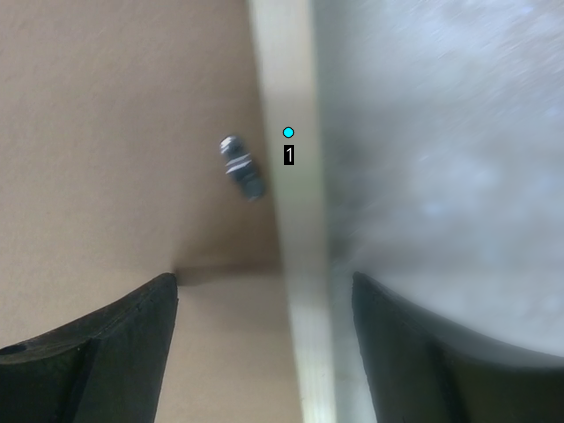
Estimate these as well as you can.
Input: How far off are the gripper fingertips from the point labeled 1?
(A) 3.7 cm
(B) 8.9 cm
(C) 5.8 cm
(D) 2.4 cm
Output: C
